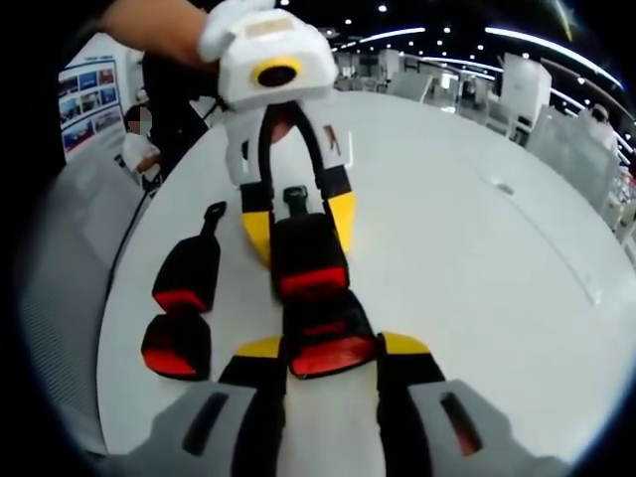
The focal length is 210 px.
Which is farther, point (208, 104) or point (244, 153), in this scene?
point (208, 104)

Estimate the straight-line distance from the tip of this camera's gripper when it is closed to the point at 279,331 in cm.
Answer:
3.6

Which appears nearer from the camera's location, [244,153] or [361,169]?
[244,153]

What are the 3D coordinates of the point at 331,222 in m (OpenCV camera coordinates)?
(0.005, -0.017, 0.163)

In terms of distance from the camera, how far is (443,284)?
14.9 centimetres

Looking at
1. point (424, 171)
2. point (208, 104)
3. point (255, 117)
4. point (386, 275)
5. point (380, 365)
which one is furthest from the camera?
point (208, 104)

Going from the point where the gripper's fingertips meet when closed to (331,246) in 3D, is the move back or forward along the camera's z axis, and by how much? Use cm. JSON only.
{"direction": "forward", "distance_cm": 1.9}

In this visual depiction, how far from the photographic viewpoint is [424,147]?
1.186 feet

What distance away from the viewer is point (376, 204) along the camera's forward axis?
0.23 meters

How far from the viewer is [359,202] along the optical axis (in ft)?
0.76

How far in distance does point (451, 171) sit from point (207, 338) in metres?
0.38

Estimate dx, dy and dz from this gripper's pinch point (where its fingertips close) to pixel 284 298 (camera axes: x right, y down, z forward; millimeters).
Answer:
(-30, -26, 6)

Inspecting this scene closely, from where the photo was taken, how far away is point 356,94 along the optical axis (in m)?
1.05

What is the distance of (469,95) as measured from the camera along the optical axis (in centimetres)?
330.9

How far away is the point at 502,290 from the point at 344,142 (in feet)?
0.62

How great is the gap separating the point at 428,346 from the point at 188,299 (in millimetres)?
171

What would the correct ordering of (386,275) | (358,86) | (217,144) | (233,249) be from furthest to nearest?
(358,86) > (217,144) > (233,249) > (386,275)

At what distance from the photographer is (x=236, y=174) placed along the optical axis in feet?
0.46

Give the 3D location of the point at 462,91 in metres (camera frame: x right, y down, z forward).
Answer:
(3.559, -3.917, 3.451)

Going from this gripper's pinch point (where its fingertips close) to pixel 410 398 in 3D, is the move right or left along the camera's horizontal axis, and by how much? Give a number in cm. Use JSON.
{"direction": "right", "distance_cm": 2.4}

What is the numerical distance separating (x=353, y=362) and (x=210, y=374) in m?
0.10

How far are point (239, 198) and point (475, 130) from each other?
31.98 inches

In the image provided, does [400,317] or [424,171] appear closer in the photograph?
[400,317]

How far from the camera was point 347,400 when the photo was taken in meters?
0.10

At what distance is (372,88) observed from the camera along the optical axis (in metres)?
3.95

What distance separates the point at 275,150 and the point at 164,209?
0.23m

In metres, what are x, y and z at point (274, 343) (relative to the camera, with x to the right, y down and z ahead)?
(-0.025, 0.050, 0.095)
